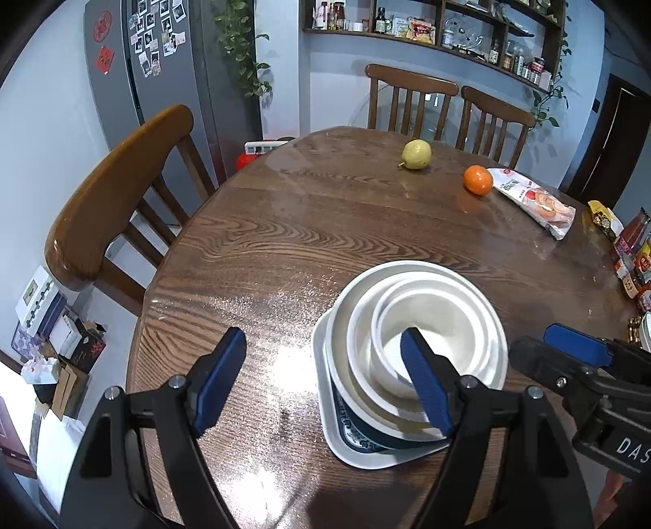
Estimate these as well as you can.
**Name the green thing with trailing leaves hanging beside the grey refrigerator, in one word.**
Plant

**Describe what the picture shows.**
Black gripper arms with blue pads reach toward a stack of white dishes on a wooden dining table, with fruit, a snack packet and wooden chairs around it.

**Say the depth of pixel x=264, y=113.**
117.2 centimeters

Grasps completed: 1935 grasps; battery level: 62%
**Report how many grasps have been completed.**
1935 grasps have been completed.

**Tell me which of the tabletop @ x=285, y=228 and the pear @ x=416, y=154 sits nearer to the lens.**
the tabletop

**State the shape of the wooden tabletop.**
Round

